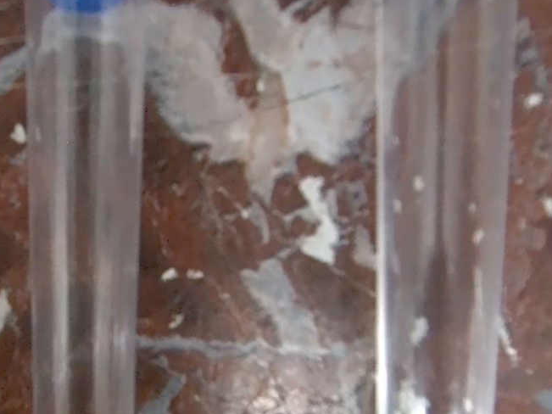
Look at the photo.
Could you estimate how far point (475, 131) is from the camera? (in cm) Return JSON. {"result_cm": 9.8}
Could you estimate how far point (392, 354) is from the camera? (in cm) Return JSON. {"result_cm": 10.1}
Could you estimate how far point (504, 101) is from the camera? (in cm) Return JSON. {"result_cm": 9.9}
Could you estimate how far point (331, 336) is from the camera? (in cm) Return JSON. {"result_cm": 9.7}
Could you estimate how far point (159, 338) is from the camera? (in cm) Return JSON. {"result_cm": 8.7}
